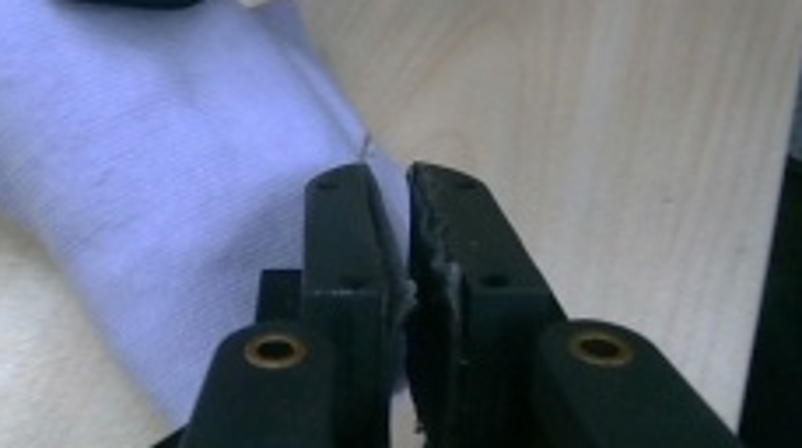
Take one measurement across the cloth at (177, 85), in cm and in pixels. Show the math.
True size: about 4.5 cm
Endpoints: (29, 230), (258, 8)
Size in pixels = sqrt((258 - 29)^2 + (230 - 8)^2) = 319 px
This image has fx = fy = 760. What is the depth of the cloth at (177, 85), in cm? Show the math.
Distance from the camera = focal length * true size / size in pixels = 760 * 4.5 / 319 = 10.7 cm
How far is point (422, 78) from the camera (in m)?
0.147
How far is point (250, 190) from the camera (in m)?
0.094
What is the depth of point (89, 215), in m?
0.102
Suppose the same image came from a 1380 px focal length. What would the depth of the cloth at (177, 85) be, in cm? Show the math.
Distance from the camera = focal length * true size / size in pixels = 1380 * 4.5 / 319 = 19.5 cm
